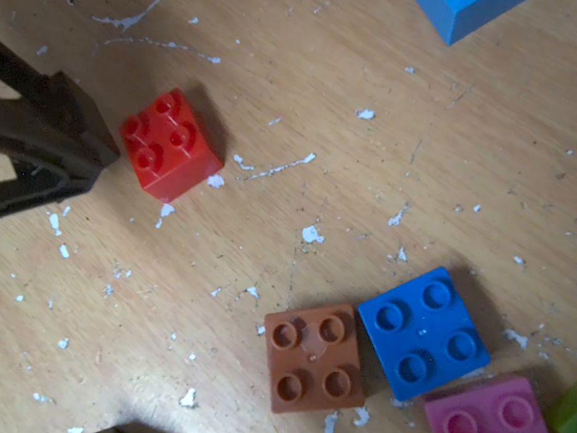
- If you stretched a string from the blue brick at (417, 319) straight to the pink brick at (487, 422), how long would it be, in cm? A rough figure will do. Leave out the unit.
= 3
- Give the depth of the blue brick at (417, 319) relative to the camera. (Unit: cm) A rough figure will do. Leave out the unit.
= 13
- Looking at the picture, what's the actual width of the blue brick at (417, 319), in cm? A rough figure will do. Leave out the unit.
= 3
